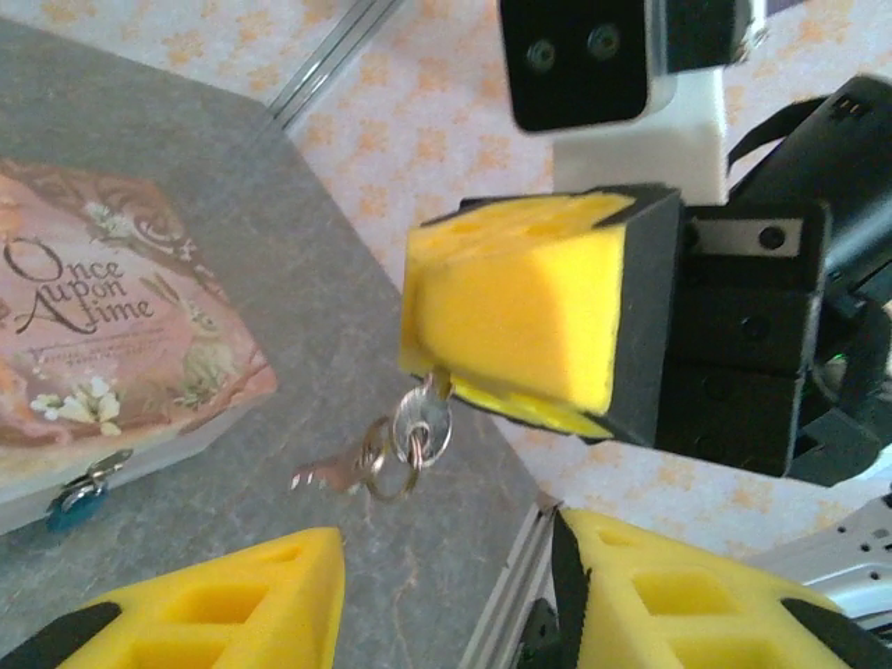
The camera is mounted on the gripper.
To grasp the tin @ column 112, row 321, the jaws have to slide left.
In this image, the padlock @ column 80, row 491 sits on the gripper's left.
Ignoring sideways offset, the tin @ column 112, row 321 is ahead of the fingertips along the approach axis by 19.3 centimeters.
